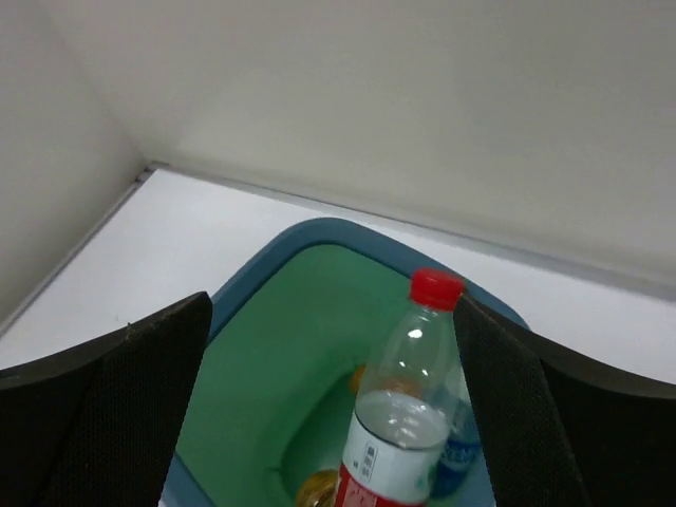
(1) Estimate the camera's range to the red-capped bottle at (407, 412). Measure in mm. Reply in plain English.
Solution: From the lens, the red-capped bottle at (407, 412) is about 254 millimetres away.
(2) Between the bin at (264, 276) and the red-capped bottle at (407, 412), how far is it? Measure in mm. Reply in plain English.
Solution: The estimated distance from the bin at (264, 276) to the red-capped bottle at (407, 412) is 136 millimetres.
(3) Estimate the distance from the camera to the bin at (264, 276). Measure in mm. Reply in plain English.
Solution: The z-distance from the camera to the bin at (264, 276) is 304 millimetres.
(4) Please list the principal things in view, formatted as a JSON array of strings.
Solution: ["bottle", "blue item beside the bottle", "round brownish items", "bin", "white surface", "wall", "gripper fingers"]
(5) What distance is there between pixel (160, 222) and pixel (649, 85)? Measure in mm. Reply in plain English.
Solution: Measured in 3D, the distance from pixel (160, 222) to pixel (649, 85) is 689 millimetres.
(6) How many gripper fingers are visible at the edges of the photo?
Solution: Two gripper fingers are visible.
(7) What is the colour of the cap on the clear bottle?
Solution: The cap on the clear bottle is red.
